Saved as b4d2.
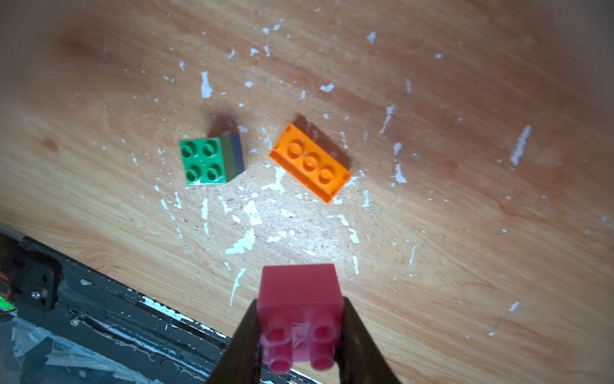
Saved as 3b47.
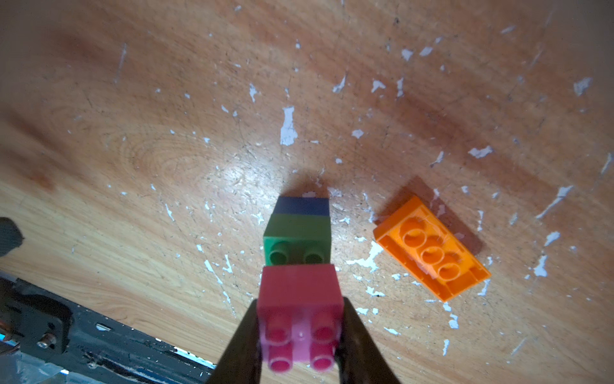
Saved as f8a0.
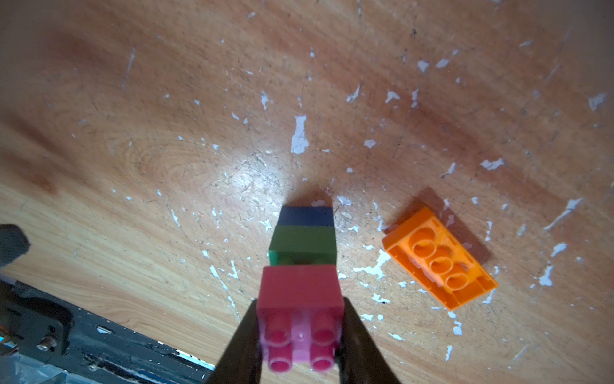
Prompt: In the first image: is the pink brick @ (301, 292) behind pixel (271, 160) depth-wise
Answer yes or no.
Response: No.

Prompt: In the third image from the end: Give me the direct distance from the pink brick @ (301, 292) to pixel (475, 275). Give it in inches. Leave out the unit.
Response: 8.0

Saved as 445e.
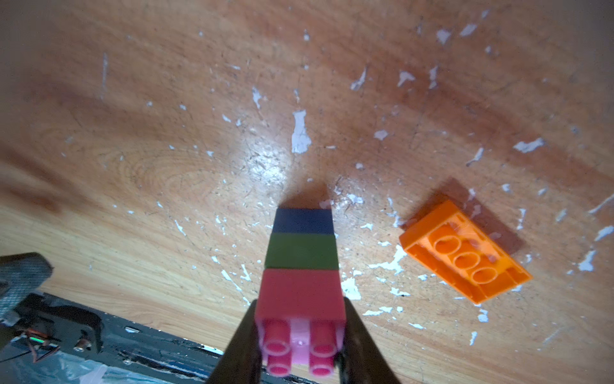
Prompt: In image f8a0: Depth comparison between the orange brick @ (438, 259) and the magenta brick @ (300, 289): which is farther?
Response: orange brick

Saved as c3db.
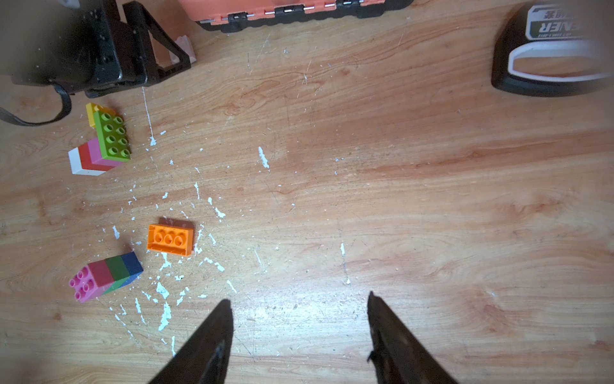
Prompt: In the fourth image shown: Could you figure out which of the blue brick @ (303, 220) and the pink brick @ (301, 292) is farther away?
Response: blue brick

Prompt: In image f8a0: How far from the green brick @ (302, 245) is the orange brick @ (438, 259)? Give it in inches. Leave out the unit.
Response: 3.3

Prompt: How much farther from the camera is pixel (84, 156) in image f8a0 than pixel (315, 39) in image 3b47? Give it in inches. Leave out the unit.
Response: 1.3

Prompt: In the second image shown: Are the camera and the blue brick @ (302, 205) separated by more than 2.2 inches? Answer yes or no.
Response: Yes.

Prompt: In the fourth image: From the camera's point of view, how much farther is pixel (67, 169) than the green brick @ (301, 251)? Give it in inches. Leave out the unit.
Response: 1.3

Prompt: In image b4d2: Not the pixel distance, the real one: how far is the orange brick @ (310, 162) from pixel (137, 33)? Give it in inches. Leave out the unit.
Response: 6.9

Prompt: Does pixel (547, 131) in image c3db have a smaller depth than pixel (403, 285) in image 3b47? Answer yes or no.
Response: No.

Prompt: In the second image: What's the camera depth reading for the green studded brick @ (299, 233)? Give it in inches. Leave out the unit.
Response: 4.0

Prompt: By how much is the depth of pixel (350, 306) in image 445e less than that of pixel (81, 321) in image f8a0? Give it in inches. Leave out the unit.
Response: 4.8

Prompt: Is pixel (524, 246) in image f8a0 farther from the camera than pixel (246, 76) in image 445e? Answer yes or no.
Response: Yes.

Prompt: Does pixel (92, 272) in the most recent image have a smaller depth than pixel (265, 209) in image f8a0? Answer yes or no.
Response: No.

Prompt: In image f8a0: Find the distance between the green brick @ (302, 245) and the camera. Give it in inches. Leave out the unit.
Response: 3.9

